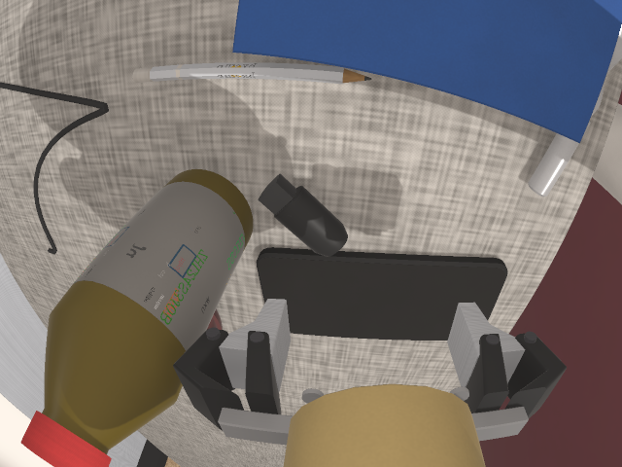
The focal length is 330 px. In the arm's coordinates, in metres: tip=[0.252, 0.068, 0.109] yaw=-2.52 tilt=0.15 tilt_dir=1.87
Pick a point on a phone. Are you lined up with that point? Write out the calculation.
Phone: at (377, 291)
Where the gripper would land: (373, 232)
Error right in the picture ≈ 0.005 m
Error up in the picture ≈ -0.036 m
Picture right, in the arm's axes = (cos(yaw), sin(yaw)) = (cos(-2.52), sin(-2.52)) = (-0.813, -0.582)
Picture up, in the arm's axes = (-sin(yaw), cos(yaw)) = (0.582, -0.813)
Move = error right × picture right + error up × picture up = 0.005 × (-0.813, -0.582) + (-0.036) × (0.582, -0.813) = (-0.025, 0.026) m
New position = tip + move = (0.252, 0.068) + (-0.025, 0.026) = (0.227, 0.094) m
Distance to move = √((-0.025)² + 0.026²) = 0.036 m
Lined up (within 0.02 m)? 0.036 ≥ 0.02, so no
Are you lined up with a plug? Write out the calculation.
Plug: at (304, 216)
Where the gripper would land: (373, 232)
Error right in the picture ≈ -0.032 m
Error up in the picture ≈ 0.018 m
Picture right, in the arm's axes = (cos(yaw), sin(yaw)) = (cos(-2.52), sin(-2.52)) = (-0.813, -0.582)
Picture up, in the arm's axes = (-sin(yaw), cos(yaw)) = (0.582, -0.813)
Move = error right × picture right + error up × picture up = -0.032 × (-0.813, -0.582) + 0.018 × (0.582, -0.813) = (0.036, 0.004) m
New position = tip + move = (0.252, 0.068) + (0.036, 0.004) = (0.288, 0.072) m
Distance to move = √(0.036² + 0.004²) = 0.036 m
Lined up (within 0.02 m)? 0.036 ≥ 0.02, so no
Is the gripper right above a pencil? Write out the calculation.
Pencil: at (249, 72)
Where the gripper would land: (373, 232)
Error right in the picture ≈ -0.056 m
Error up in the picture ≈ 0.083 m
Picture right, in the arm's axes = (cos(yaw), sin(yaw)) = (cos(-2.52), sin(-2.52)) = (-0.813, -0.582)
Picture up, in the arm's axes = (-sin(yaw), cos(yaw)) = (0.582, -0.813)
Move = error right × picture right + error up × picture up = -0.056 × (-0.813, -0.582) + 0.083 × (0.582, -0.813) = (0.094, -0.035) m
New position = tip + move = (0.252, 0.068) + (0.094, -0.035) = (0.346, 0.033) m
Distance to move = √(0.094² + (-0.035)²) = 0.100 m
Lined up (within 0.02 m)? 0.100 ≥ 0.02, so no
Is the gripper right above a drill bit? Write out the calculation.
Drill bit: at (567, 146)
Where the gripper would land: (373, 232)
Error right in the picture ≈ 0.088 m
Error up in the picture ≈ 0.063 m
Picture right, in the arm's axes = (cos(yaw), sin(yaw)) = (cos(-2.52), sin(-2.52)) = (-0.813, -0.582)
Picture up, in the arm's axes = (-sin(yaw), cos(yaw)) = (0.582, -0.813)
Move = error right × picture right + error up × picture up = 0.088 × (-0.813, -0.582) + 0.063 × (0.582, -0.813) = (-0.035, -0.102) m
New position = tip + move = (0.252, 0.068) + (-0.035, -0.102) = (0.217, -0.034) m
Distance to move = √((-0.035)² + (-0.102)²) = 0.108 m
Lined up (within 0.02 m)? 0.108 ≥ 0.02, so no
